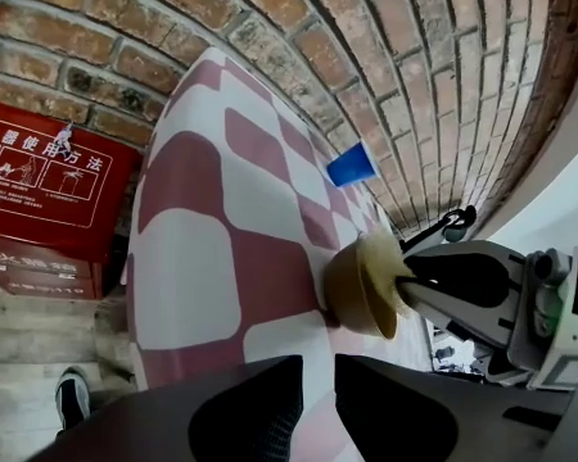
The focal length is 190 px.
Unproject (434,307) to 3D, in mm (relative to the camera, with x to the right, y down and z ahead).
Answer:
(111, 56, 115)

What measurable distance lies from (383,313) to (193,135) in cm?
24.0

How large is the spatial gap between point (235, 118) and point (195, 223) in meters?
0.130

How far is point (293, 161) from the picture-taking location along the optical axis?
0.822 feet

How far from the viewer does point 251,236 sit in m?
0.144

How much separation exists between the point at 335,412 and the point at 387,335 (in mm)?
93

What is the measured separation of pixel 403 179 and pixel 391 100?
0.322 meters

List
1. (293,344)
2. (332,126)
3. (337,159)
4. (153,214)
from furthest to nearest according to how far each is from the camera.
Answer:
(332,126) → (337,159) → (293,344) → (153,214)

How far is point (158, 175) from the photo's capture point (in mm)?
115

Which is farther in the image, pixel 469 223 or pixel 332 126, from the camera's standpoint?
pixel 469 223

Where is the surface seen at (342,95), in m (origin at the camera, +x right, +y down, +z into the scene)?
(0.086, -0.246, 0.313)

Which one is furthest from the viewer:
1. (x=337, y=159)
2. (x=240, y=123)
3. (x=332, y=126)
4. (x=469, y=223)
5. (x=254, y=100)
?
(x=469, y=223)

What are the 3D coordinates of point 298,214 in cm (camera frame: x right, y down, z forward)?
(1.0, -1.7, 20.8)

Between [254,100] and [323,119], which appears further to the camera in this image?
[323,119]

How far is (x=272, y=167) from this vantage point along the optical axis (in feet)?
0.672

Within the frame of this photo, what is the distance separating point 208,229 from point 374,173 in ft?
0.941

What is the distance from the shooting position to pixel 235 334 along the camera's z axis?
3.99 inches

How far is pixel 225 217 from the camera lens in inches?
5.20

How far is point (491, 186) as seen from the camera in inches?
25.36

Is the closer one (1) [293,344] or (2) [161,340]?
(2) [161,340]

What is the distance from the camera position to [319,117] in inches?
13.92

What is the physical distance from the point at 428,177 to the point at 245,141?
0.660 meters

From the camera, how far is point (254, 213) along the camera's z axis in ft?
0.513
